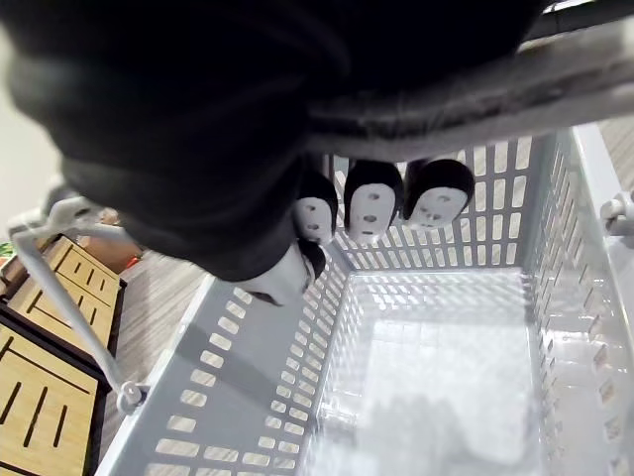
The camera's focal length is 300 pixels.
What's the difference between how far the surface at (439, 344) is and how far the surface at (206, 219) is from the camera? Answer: About 257 millimeters.
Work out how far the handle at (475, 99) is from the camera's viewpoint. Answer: About 53 millimeters.
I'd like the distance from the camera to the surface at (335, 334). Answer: About 356 millimeters.
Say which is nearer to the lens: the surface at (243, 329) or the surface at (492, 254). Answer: The surface at (243, 329).
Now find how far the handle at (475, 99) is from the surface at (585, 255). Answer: About 113 millimeters.
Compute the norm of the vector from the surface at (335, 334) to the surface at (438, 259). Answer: About 147 millimeters.
